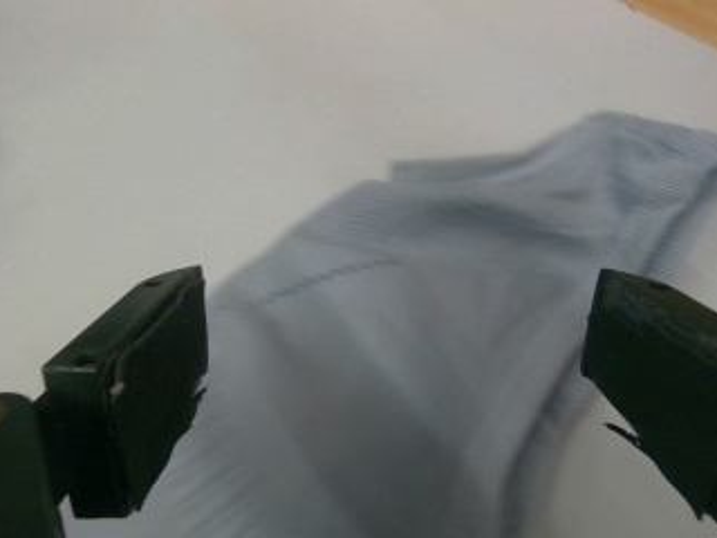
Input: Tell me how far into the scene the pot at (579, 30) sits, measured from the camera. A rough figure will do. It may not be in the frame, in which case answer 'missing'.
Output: missing
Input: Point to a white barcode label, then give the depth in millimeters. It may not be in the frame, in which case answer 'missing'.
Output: missing
Input: Is the point at (166, 485) or is the point at (496, 164) the farther one from the camera?
Output: The point at (496, 164)
